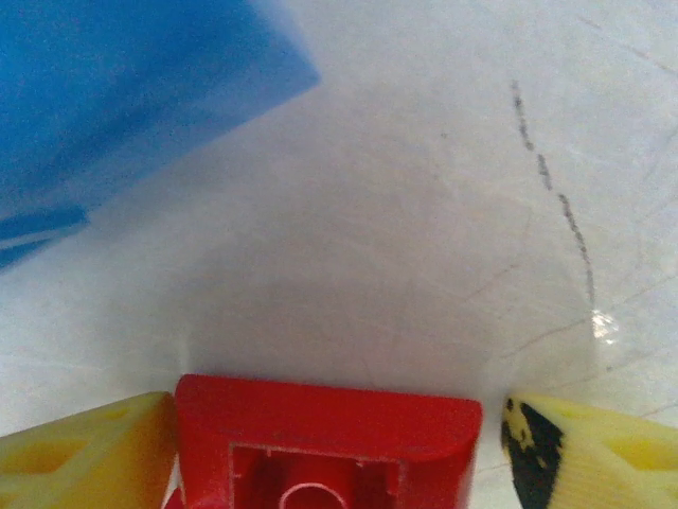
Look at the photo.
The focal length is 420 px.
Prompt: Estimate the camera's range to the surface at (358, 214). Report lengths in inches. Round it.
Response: about 3 inches

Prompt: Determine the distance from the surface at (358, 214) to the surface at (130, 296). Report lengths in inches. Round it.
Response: about 2 inches

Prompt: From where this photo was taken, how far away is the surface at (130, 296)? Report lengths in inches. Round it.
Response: about 4 inches

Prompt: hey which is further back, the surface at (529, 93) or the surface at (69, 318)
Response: the surface at (69, 318)

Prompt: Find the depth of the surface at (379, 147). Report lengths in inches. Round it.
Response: about 3 inches

